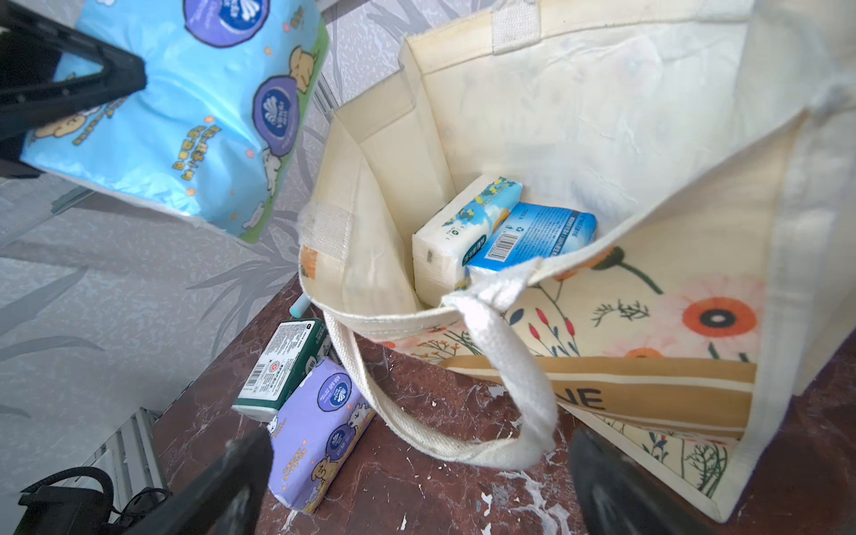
* **sideways offset of the blue pack at (539,231) from fingertips (mm; positive means left):** -120
* **sideways offset of the bag at (670,117) from fingertips (mm; use signs: + is left):** -171
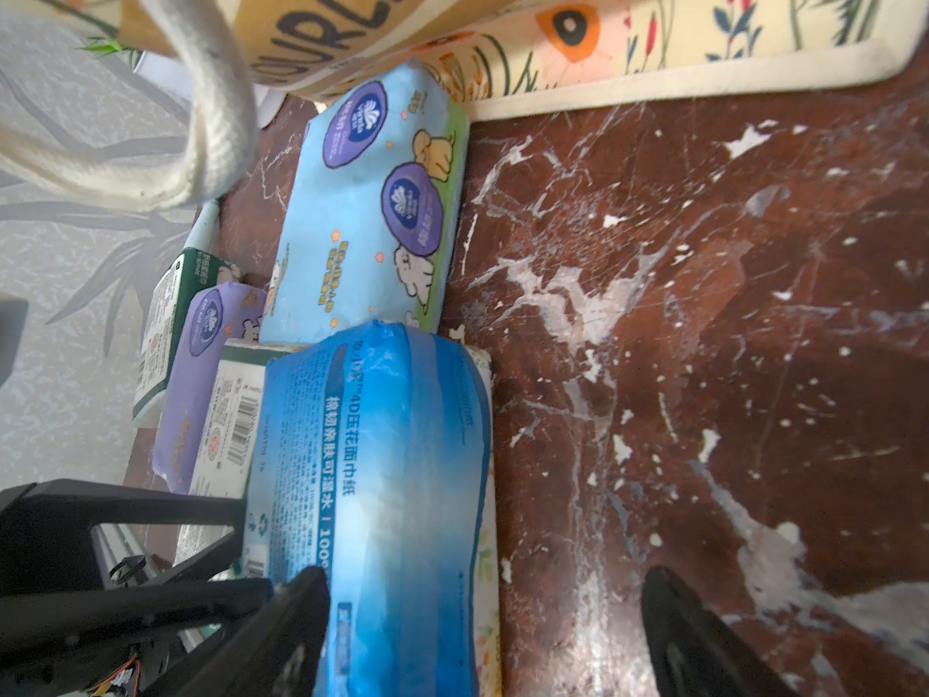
* **sideways offset of the bag handle at (126,187) from fingertips (mm; use signs: + is left):** 114
* **sideways offset of the light blue pack at (362,264) from fingertips (mm; use signs: + is left):** 54
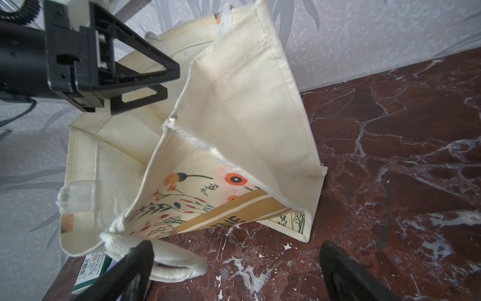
* **sideways offset of the bag at (209,158) from fingertips (mm; use signs: + is left):** 23
